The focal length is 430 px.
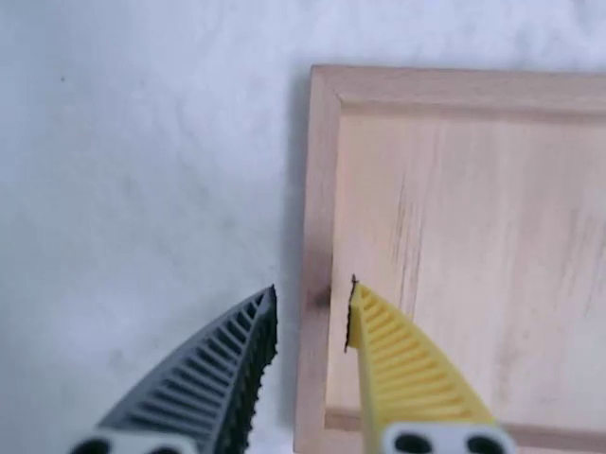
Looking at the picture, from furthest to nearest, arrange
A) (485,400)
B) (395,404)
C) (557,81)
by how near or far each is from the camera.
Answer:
(485,400) → (557,81) → (395,404)

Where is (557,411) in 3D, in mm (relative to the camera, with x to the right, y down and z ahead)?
(81, 59, 137)

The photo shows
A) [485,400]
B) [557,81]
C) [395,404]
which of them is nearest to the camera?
[395,404]

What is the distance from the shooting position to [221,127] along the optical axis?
0.130 meters

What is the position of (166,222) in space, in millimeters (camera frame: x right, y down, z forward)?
(-43, -2, 136)

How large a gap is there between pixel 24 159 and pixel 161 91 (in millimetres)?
49

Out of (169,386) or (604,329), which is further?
(604,329)

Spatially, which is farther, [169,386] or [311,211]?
[311,211]

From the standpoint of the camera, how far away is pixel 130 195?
0.443ft

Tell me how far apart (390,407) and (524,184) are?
8.1 centimetres

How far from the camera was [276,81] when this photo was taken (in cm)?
12.8

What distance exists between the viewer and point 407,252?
13.3 centimetres

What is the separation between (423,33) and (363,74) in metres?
0.022

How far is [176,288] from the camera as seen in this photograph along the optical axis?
0.138m

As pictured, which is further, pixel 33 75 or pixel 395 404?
pixel 33 75

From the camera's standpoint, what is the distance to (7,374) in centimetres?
14.6

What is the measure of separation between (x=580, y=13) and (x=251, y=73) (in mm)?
96

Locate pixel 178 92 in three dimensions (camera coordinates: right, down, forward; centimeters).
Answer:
(-3.8, -4.1, 13.0)

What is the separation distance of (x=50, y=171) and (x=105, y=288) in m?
0.041

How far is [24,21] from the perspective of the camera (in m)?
0.129

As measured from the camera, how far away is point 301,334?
5.30 inches

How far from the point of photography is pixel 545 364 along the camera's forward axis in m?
0.135

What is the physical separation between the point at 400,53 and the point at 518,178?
0.051 m
